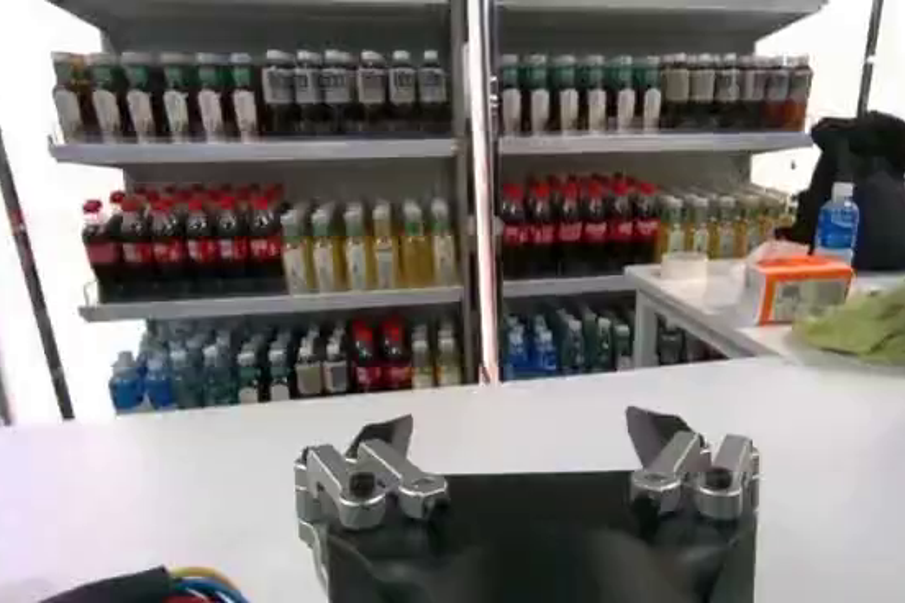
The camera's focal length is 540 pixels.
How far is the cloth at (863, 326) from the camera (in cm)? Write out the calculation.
Physical size ≈ 9.5 cm
Edge pixels: (855, 293), (872, 360)
Apparent size = √((872 - 855)² + (360 - 293)²) = 69 px
Distance = focal length · physical size / apparent size = 540 · 9.5 / 69 = 74.3 cm
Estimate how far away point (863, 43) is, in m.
1.93
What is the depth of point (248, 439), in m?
0.53
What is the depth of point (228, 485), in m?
0.46
